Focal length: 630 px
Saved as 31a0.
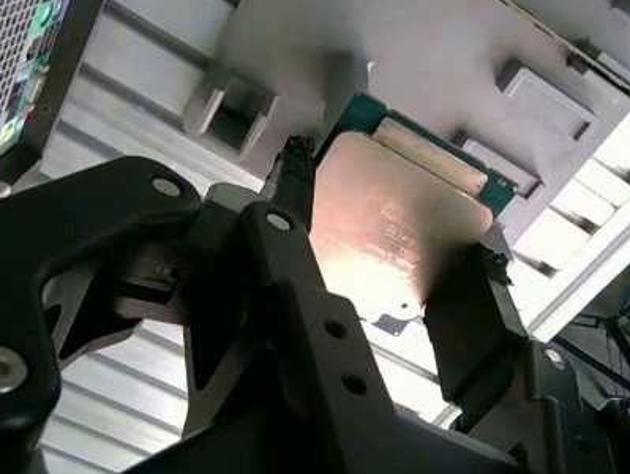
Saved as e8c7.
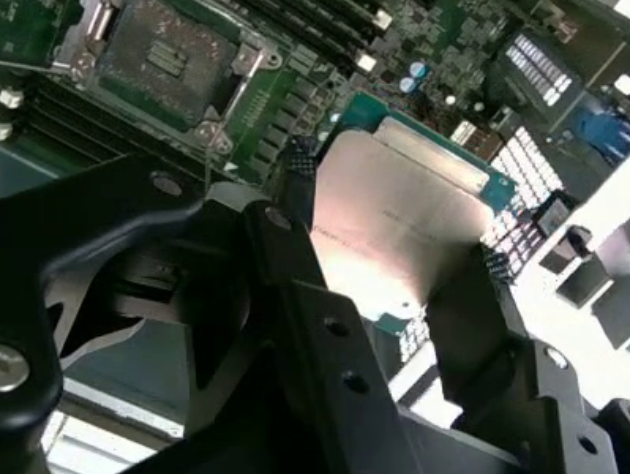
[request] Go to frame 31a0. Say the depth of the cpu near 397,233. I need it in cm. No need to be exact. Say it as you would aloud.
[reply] Fifteen centimetres.
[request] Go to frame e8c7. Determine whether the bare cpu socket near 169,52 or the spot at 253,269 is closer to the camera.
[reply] The spot at 253,269.
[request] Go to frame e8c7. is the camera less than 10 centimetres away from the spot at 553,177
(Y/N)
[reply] N.
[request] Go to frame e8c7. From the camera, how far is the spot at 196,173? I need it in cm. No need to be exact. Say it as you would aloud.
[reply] Thirty-six centimetres.
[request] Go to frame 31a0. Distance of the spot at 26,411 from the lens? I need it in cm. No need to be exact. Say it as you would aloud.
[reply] Six centimetres.
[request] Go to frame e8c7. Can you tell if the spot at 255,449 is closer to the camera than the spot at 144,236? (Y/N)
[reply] Y.
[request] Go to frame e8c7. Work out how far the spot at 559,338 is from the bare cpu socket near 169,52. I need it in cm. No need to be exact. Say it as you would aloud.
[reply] Thirty-two centimetres.
